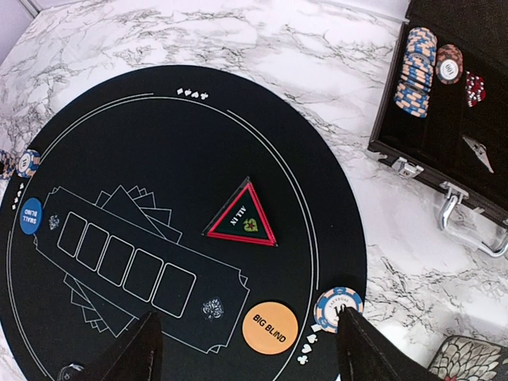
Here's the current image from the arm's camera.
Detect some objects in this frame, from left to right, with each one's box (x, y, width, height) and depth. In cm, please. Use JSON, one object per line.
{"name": "round black poker mat", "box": [0, 66, 367, 315], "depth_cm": 26.3}
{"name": "black red triangle button", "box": [203, 177, 74, 69], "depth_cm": 24.7}
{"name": "orange big blind button", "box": [243, 302, 55, 53], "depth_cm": 21.9}
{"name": "blue white poker chip", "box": [314, 287, 50, 46], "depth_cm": 20.6}
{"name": "brown poker chip", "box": [436, 44, 28, 40], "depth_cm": 25.1}

